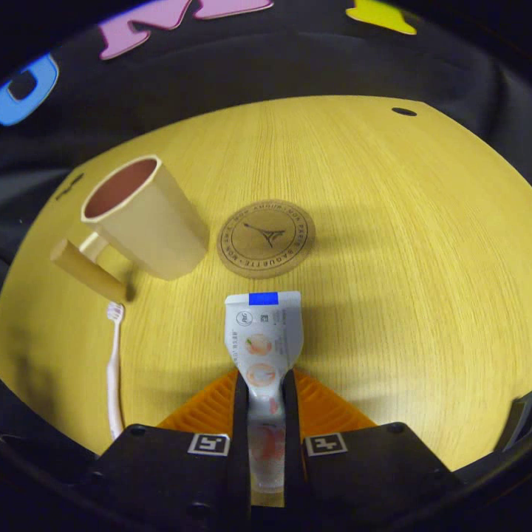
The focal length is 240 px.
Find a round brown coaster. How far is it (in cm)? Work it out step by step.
Pixel: (267, 231)
Edge pixels: (218, 254), (312, 223)
Size in the image = √((312 − 218)² + (254 − 223)²) = 99 px
Actual size ≈ 9.6 cm
Depth = focal length × actual size / size in the image = 240 × 9.6 / 99 = 23.3 cm
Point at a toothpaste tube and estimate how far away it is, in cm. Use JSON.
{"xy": [254, 318], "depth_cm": 12.9}
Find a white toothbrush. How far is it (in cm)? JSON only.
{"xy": [117, 311], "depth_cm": 21.8}
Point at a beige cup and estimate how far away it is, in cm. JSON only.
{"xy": [140, 216], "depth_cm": 15.5}
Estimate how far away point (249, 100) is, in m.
0.437
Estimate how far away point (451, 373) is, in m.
0.125
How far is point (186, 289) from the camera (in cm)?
21.6
